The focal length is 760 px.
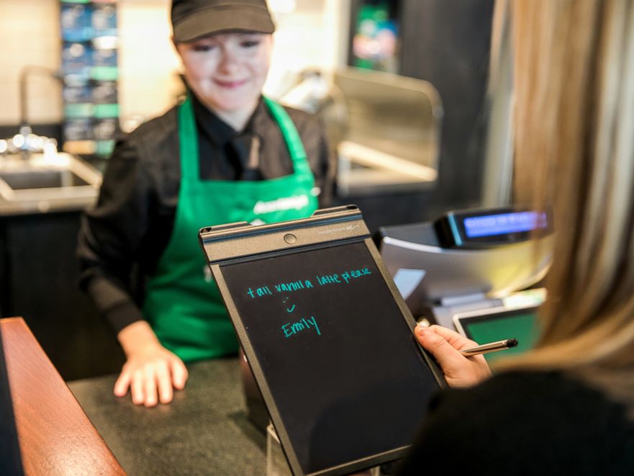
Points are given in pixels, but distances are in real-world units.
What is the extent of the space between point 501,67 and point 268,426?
3435mm

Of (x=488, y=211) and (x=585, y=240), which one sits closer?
(x=585, y=240)

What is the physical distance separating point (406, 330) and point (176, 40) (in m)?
0.85

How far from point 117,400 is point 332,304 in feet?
1.69

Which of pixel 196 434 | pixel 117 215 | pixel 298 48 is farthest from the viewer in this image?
pixel 298 48

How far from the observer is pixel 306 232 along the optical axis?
108 cm

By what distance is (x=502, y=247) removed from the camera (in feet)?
4.67

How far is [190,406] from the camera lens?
4.33 ft

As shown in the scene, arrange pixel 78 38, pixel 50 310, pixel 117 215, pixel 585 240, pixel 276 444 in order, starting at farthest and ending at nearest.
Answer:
pixel 78 38, pixel 50 310, pixel 117 215, pixel 276 444, pixel 585 240

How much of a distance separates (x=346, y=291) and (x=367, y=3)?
12.0 feet

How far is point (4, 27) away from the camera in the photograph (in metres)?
3.24

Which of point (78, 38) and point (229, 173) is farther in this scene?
point (78, 38)

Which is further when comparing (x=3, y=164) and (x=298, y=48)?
(x=298, y=48)

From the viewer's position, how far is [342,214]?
3.70 ft

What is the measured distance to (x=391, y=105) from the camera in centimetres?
348

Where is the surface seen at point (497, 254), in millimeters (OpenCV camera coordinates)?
(341, 31, 1425)

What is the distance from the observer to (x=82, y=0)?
3.29 metres

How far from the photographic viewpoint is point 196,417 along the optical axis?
129cm

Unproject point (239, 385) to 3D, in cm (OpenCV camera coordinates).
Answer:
(-15, 28, 142)

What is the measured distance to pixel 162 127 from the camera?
1.70 metres

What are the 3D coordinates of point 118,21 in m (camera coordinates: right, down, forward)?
(-0.90, -0.98, 3.45)

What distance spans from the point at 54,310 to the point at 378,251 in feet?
5.74

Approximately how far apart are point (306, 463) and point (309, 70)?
7.77 ft
